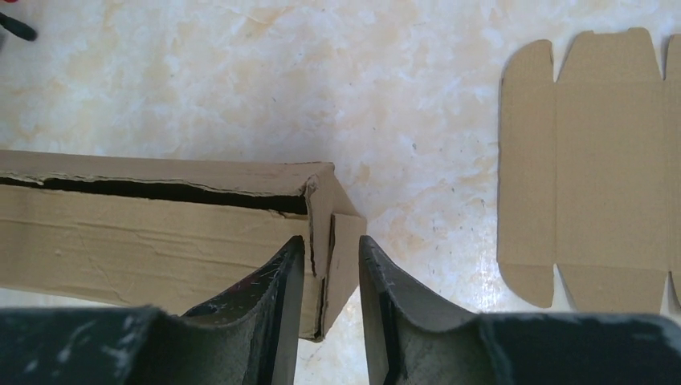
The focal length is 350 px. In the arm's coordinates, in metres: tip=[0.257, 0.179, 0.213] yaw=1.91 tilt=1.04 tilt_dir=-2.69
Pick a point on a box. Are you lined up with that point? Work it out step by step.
Box: at (131, 232)
Spot straight below the gripper: (338, 243)
Offset right in the picture ≈ -0.110 m
Offset up in the picture ≈ 0.005 m
Picture right, in the arm's axes = (cos(yaw), sin(yaw)) = (cos(1.91), sin(1.91)) = (-0.333, 0.943)
Picture up, in the arm's axes = (-sin(yaw), cos(yaw)) = (-0.943, -0.333)
Move = offset right × picture right + offset up × picture up = -0.110 × (-0.333, 0.943) + 0.005 × (-0.943, -0.333) = (0.032, -0.105) m
Target = tip + move = (0.257, 0.179) + (0.032, -0.105) = (0.289, 0.074) m
Distance to move = √(0.032² + (-0.105)²) = 0.110 m
Lined up (within 0.02 m)? 0.110 ≥ 0.02, so no
